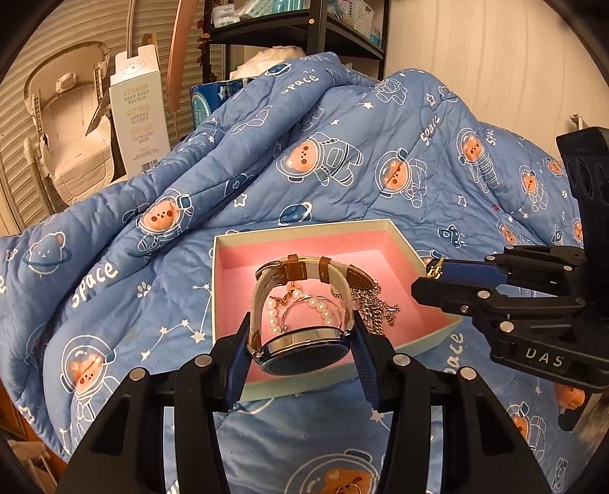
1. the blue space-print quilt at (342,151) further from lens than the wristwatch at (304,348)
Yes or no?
yes
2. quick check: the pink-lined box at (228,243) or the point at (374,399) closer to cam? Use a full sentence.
Of the pink-lined box at (228,243) and the point at (374,399), the lower depth value goes to the point at (374,399).
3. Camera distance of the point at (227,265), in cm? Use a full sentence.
Looking through the camera, the point at (227,265) is about 25 centimeters away.
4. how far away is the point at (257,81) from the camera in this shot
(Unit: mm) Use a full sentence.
In this image, the depth of the point at (257,81) is roughly 337 millimeters.
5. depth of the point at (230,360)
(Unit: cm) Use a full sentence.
Looking through the camera, the point at (230,360) is about 8 centimeters away.
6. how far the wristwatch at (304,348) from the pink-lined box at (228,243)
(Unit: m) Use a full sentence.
The distance from the wristwatch at (304,348) to the pink-lined box at (228,243) is 0.17 meters.
